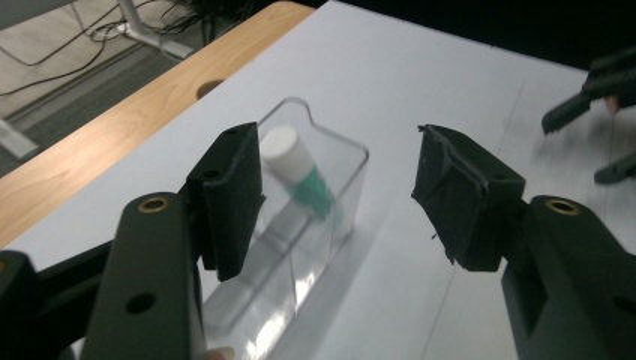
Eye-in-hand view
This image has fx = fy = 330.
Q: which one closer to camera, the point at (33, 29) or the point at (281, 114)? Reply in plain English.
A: Between the point at (33, 29) and the point at (281, 114), the one more in the foreground is the point at (281, 114).
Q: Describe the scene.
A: Two black gripper jaws reach over a white surface with a wooden edge. Between them is a clear plastic box with a white and green cylindrical object in it. Part of another dark gripper shows at the right, and cables lie on the floor at the upper left.
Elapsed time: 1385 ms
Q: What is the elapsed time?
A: The elapsed time is 1385 ms.
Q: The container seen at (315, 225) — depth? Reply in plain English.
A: The estimated depth of the container seen at (315, 225) from the camera is 6.0 in.
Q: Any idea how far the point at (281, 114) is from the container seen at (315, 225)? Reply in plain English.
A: The real-world distance between the point at (281, 114) and the container seen at (315, 225) is approximately 3.0 in.
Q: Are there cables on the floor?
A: Yes, dark cables are lying on the floor.
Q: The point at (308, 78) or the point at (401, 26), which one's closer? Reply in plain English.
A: Weighing the point at (401, 26) against the point at (308, 78) for camera distance, the nearer is the point at (308, 78).
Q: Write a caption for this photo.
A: A black gripper hovers near a clear box on a white tabletop.
